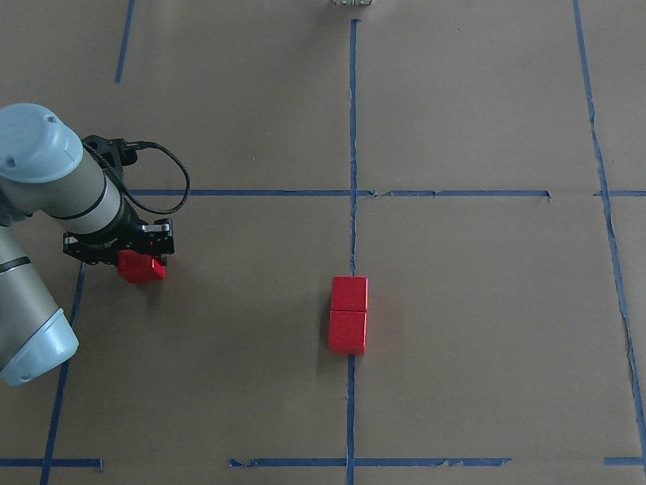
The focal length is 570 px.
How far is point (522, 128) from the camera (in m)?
0.941
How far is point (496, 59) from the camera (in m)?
0.987
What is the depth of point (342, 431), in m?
0.768
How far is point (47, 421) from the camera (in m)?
0.769
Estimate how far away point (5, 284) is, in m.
0.540
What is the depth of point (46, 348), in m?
0.553
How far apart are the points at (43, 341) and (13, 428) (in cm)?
30.4
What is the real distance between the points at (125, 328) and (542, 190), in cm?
66.5
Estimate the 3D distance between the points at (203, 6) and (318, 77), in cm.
26.2
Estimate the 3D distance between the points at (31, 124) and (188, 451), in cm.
45.1
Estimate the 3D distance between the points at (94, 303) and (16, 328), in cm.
29.4
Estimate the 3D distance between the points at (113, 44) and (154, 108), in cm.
16.0
